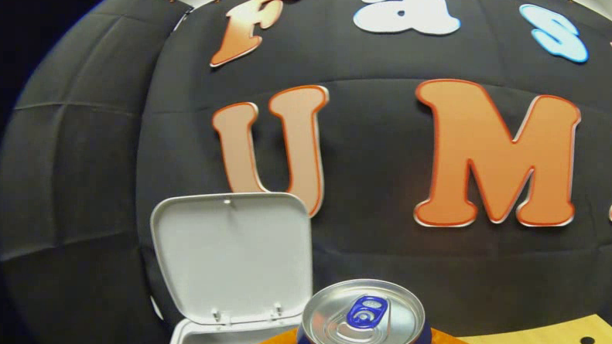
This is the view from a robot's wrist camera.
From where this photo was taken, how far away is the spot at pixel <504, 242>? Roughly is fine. That's 37 centimeters.
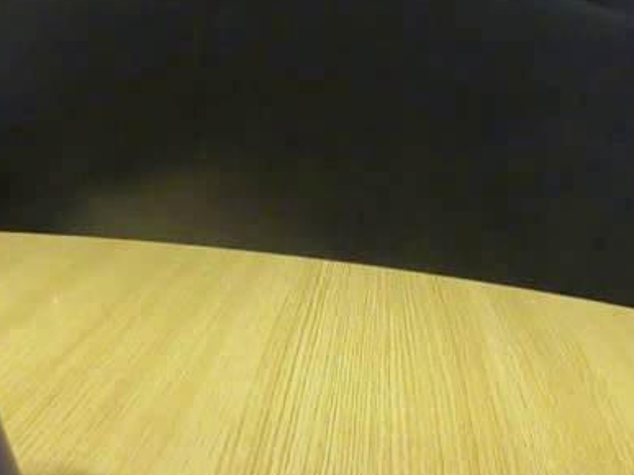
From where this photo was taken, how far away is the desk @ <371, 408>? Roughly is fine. That's 27 centimeters.
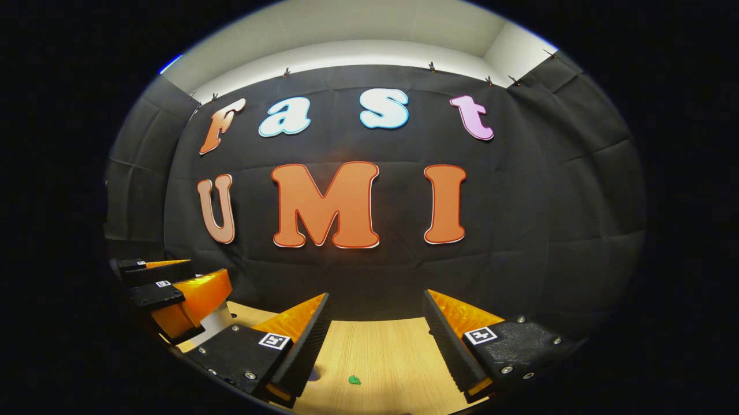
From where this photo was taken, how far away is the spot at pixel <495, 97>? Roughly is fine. That's 59 centimeters.
